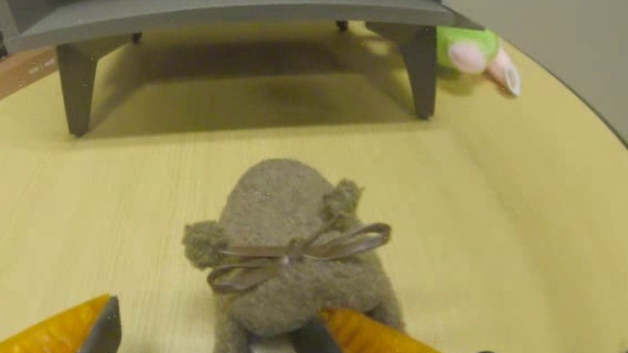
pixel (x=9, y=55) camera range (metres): 0.343
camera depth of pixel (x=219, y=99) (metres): 0.366
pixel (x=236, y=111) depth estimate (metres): 0.349
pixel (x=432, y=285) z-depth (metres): 0.204
